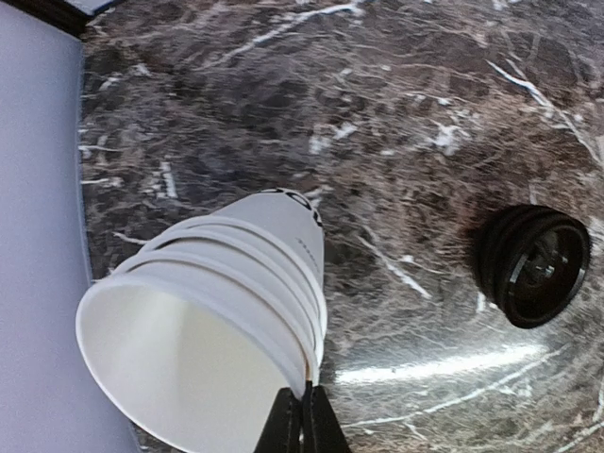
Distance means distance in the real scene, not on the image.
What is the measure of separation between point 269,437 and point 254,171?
24.9cm

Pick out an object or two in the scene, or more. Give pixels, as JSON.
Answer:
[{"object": "nested cups", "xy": [218, 312]}]

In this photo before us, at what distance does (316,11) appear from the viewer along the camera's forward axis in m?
0.27

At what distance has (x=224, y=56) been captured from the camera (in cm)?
28.7

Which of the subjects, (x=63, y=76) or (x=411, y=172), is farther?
(x=63, y=76)

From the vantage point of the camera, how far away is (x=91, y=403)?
317mm

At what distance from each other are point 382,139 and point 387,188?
0.141 ft

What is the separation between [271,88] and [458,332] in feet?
0.94

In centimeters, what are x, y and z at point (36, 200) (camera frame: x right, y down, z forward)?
(-29.9, -3.1, 29.2)

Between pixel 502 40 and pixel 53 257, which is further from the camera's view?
pixel 53 257

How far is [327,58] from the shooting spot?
269mm

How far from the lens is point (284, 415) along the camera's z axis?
0.07 metres

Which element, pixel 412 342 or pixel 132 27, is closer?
pixel 412 342

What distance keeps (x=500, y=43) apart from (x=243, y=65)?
25.6cm

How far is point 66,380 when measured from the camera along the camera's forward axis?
0.29m

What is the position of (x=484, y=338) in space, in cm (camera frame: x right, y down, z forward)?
(18.2, 10.6, 26.1)

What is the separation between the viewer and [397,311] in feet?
0.90

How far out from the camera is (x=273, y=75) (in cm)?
28.0
